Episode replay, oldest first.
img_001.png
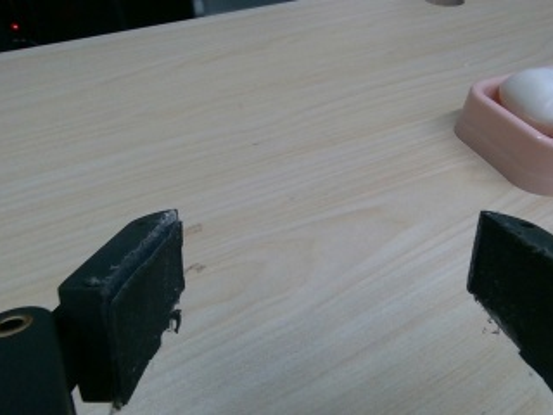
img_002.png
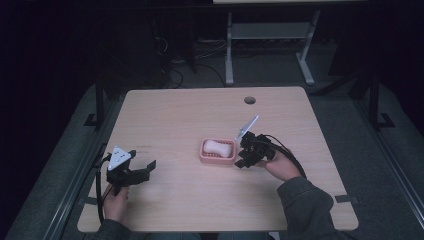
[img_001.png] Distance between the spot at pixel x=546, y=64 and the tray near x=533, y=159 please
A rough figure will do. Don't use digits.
one hundred eighty-seven millimetres
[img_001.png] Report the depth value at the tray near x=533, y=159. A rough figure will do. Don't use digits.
two hundred eleven millimetres
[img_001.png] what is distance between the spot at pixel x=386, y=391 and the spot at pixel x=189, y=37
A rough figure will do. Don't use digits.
three hundred seventy millimetres
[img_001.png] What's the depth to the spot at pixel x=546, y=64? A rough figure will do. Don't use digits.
three hundred thirty-two millimetres
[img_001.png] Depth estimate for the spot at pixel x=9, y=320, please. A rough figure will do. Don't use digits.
sixty-three millimetres
